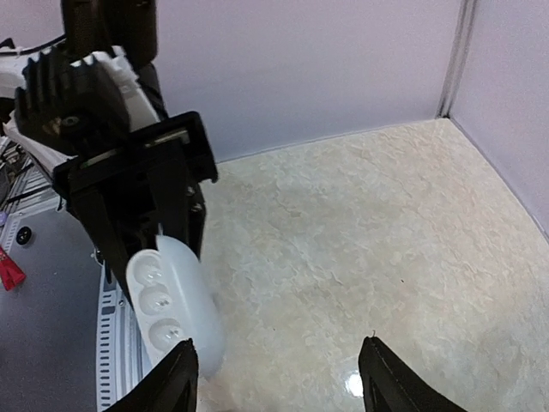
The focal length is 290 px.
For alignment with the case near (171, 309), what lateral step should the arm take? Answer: I'd say 4.5 cm to the left.
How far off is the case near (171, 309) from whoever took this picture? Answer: It's 11.4 cm away.
